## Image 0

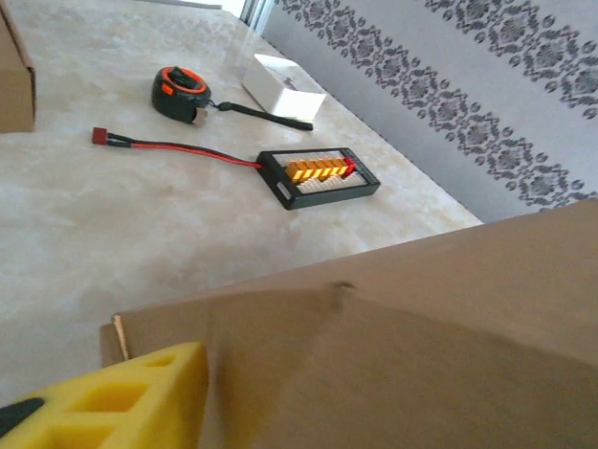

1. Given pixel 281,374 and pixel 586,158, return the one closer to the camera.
pixel 281,374
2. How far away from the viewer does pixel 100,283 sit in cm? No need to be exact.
approx. 23 cm
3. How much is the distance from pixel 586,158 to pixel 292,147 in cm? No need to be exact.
approx. 40 cm
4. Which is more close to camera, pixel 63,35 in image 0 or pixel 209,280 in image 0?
pixel 209,280 in image 0
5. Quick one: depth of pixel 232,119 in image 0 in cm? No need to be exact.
approx. 43 cm
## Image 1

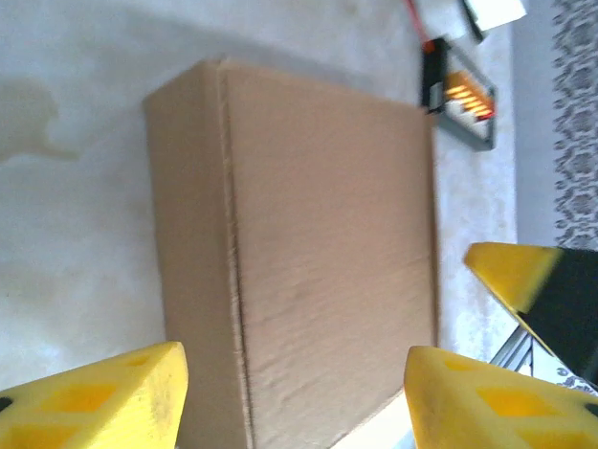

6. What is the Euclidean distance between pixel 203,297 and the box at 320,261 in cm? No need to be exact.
approx. 5 cm
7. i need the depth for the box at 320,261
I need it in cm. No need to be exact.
approx. 15 cm
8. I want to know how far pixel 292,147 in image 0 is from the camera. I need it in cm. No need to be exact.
approx. 45 cm
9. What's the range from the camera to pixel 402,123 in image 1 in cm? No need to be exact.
approx. 19 cm
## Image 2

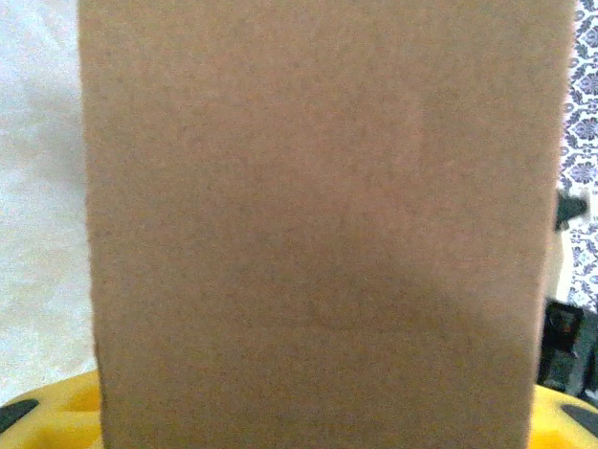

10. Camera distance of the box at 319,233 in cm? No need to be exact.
approx. 5 cm
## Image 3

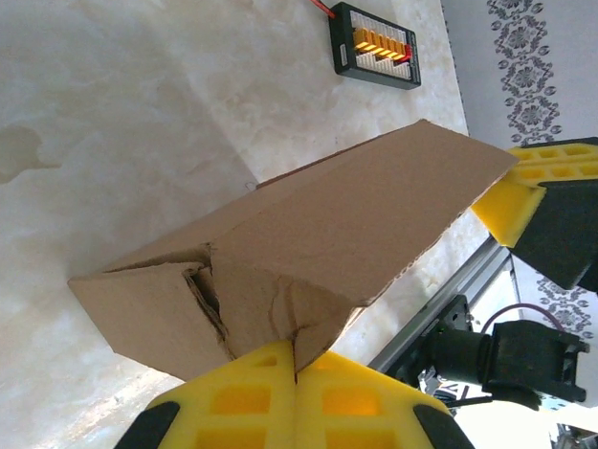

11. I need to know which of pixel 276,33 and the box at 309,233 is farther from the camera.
pixel 276,33
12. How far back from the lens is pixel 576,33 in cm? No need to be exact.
approx. 53 cm
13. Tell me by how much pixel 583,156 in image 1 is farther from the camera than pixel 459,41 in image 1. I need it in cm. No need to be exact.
approx. 16 cm
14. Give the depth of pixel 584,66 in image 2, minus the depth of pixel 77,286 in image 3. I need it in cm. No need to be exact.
31 cm
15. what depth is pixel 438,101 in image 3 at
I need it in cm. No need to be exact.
approx. 54 cm
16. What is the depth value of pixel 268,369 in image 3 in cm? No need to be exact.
approx. 8 cm
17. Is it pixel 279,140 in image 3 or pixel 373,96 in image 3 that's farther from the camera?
pixel 373,96 in image 3
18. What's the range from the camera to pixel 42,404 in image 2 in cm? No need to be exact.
approx. 6 cm
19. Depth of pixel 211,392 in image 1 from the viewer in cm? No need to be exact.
approx. 14 cm
